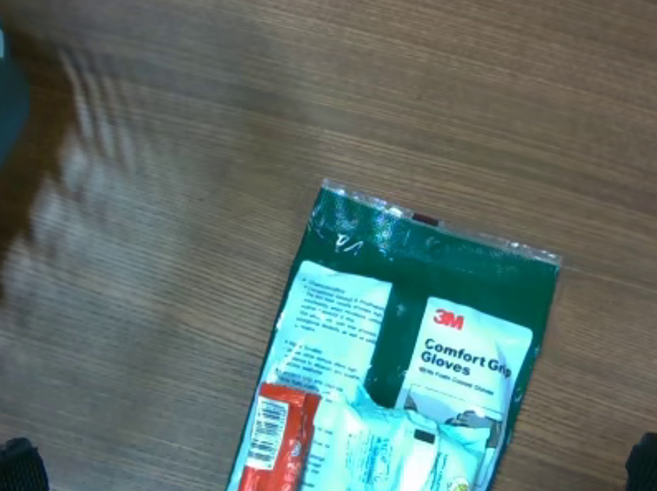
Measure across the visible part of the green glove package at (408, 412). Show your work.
Actual size ≈ 13.6 cm
Opposite edges: (264, 367), (507, 443)
Size in pixels = √((507 - 264)² + (443 - 367)²) = 255 px
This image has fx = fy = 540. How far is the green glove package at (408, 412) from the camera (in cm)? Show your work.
Distance from the camera = focal length · actual size / size in pixels = 540 · 13.6 / 255 = 28.8 cm
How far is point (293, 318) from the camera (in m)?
0.294
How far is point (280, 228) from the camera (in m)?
0.306
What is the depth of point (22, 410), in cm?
28.3
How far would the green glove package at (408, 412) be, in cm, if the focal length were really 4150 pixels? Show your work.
Distance from the camera = focal length · actual size / size in pixels = 4150 · 13.6 / 255 = 221.3 cm
